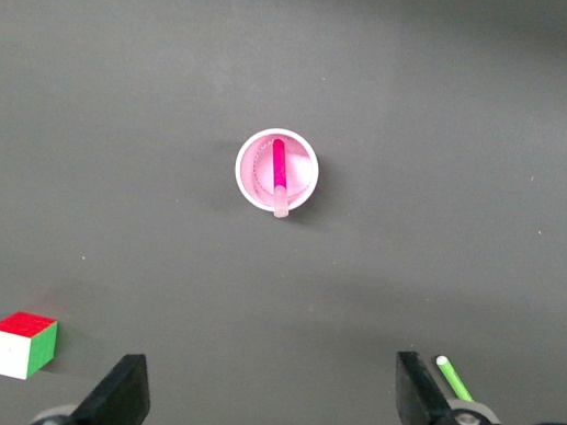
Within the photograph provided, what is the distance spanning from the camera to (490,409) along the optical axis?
574 mm

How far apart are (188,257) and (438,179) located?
347mm

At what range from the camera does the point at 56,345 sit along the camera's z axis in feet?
2.023

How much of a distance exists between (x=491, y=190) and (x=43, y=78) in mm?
600

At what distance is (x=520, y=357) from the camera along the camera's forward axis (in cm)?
56.1

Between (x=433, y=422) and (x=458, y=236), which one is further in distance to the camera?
(x=458, y=236)

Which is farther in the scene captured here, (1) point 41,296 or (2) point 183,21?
(1) point 41,296

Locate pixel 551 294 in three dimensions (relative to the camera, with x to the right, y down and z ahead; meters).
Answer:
(0.357, 0.109, 0.546)

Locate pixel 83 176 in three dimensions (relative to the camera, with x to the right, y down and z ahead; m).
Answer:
(-0.267, -0.048, 0.579)

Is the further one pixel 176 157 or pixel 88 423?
pixel 176 157

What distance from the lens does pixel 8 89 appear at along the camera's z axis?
1.874 feet

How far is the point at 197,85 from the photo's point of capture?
550 mm

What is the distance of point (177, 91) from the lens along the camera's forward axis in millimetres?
553

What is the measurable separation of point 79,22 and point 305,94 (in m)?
0.302

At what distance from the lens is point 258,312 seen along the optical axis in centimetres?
58.4

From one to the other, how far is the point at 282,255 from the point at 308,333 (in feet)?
0.379

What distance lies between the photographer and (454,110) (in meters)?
0.526
